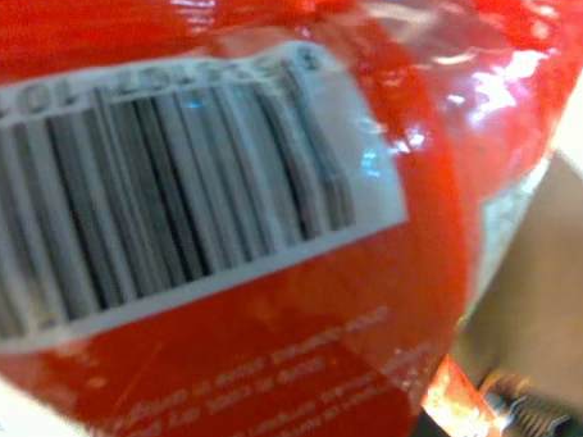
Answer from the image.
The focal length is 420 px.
Looking at the surface at (474,342) and the surface at (540,427), the one further back is the surface at (474,342).
The surface at (500,328) lies at roughly six hundred twenty-six millimetres from the camera.
The camera is separated from the surface at (477,358) by six hundred three millimetres.
From where the picture was taken, the surface at (556,412) is about three hundred ninety-five millimetres away.
The surface at (577,191) appears at a camera distance of seven hundred twenty-two millimetres.
